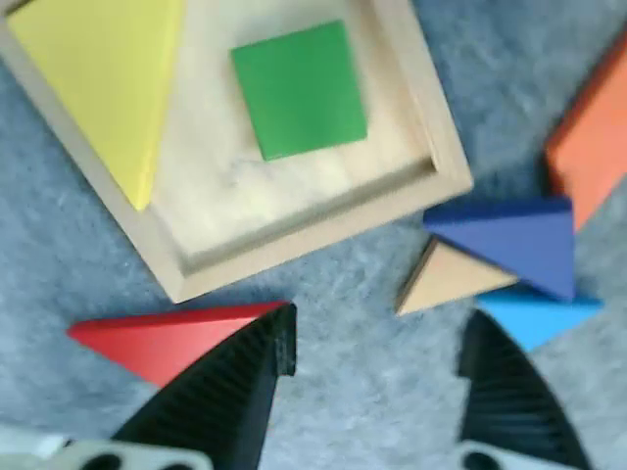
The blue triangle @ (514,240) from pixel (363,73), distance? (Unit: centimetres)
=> About 7.5 cm.
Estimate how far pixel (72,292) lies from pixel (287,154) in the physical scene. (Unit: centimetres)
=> About 11.1 cm.
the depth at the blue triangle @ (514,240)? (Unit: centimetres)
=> About 15.0 cm.
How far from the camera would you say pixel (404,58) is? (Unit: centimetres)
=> About 13.4 cm.
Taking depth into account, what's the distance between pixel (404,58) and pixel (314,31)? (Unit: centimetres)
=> About 2.8 cm.
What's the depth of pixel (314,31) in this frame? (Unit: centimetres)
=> About 12.7 cm.
